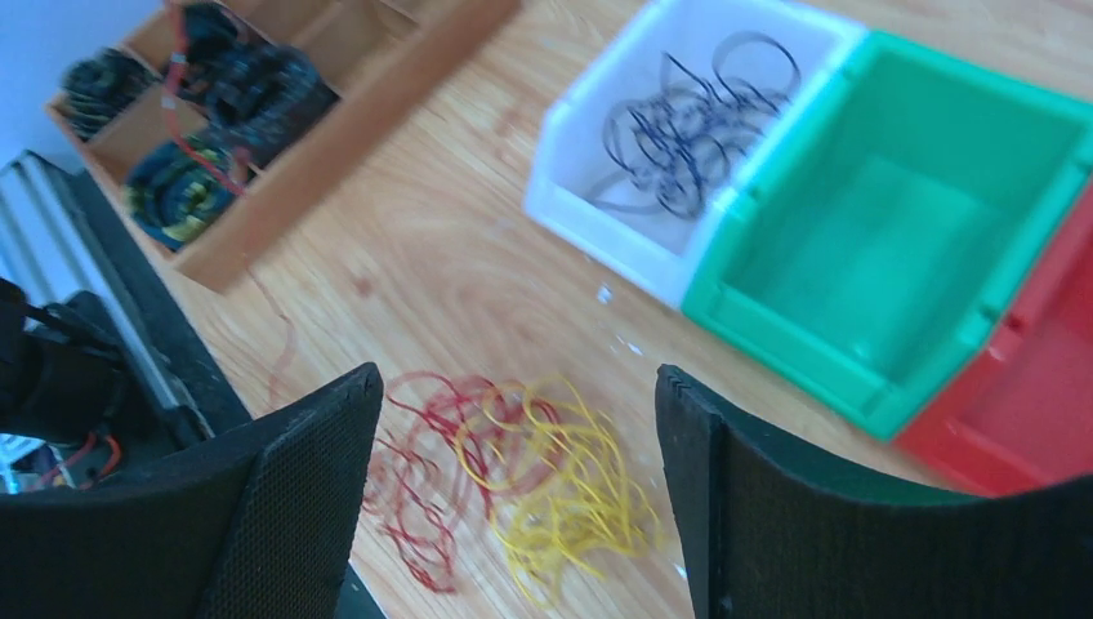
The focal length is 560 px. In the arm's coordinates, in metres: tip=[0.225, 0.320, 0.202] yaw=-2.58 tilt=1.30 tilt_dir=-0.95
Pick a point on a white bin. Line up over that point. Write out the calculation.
White bin: pixel (650, 244)
Going straight down, the gripper lands at: (594, 476)
Error right in the image ≈ 0.041 m
Error up in the image ≈ 0.121 m
Image right, in the arm's axes = (cos(yaw), sin(yaw)) = (cos(-2.58), sin(-2.58)) = (-0.846, -0.533)
Image up, in the arm's axes = (-sin(yaw), cos(yaw)) = (0.533, -0.846)
Move = error right × image right + error up × image up = 0.041 × (-0.846, -0.533) + 0.121 × (0.533, -0.846) = (0.030, -0.124) m
Target = tip + move = (0.225, 0.320) + (0.030, -0.124) = (0.255, 0.196) m
Length of the move = √(0.030² + (-0.124)²) = 0.128 m
Lined up to begin with (within 0.02 m)? 0.128 ≥ 0.02, so no
